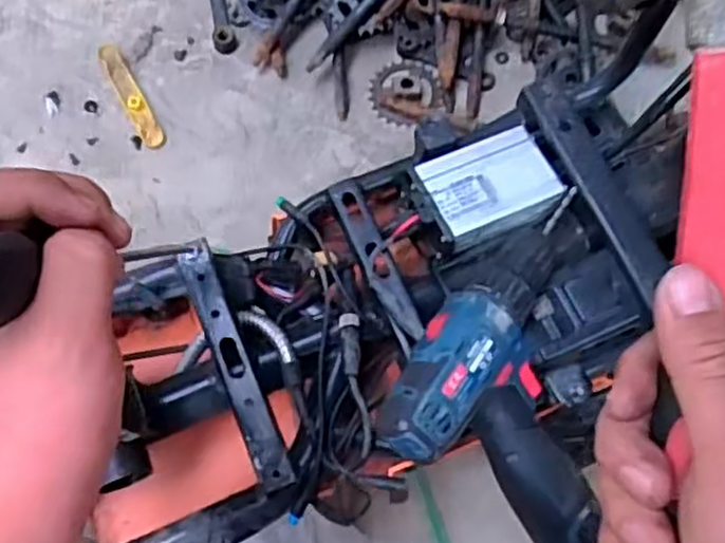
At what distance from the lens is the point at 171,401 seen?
55.1 cm

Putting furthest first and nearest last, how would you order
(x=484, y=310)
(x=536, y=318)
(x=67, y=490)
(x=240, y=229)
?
(x=240, y=229) → (x=536, y=318) → (x=484, y=310) → (x=67, y=490)

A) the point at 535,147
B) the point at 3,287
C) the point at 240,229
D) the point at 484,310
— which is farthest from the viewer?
the point at 240,229

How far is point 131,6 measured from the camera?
0.976 metres

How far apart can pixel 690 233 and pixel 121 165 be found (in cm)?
77.8

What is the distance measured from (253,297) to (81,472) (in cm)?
30.4

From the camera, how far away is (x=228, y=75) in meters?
0.943

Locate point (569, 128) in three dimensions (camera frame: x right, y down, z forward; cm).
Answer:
(15.9, -11.0, 58.6)

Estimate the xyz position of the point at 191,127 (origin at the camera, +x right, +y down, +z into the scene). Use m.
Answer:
(-0.207, -0.175, 0.922)

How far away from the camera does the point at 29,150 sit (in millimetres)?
912

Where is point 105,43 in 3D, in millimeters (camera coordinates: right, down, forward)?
(-321, -284, 948)

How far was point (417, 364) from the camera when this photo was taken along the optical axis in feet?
1.584

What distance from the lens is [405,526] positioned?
0.793 metres

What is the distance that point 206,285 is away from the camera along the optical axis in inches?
21.56

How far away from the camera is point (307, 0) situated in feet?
3.075

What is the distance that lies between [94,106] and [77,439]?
75.8cm

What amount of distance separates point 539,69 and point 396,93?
18.1 cm

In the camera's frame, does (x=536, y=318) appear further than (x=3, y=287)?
Yes

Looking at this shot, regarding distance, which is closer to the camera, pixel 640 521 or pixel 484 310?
pixel 640 521

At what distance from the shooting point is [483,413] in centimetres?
50.3

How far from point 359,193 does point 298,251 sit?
69 millimetres

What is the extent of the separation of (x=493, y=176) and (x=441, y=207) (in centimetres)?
4.9

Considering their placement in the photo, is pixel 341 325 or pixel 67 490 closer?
pixel 67 490
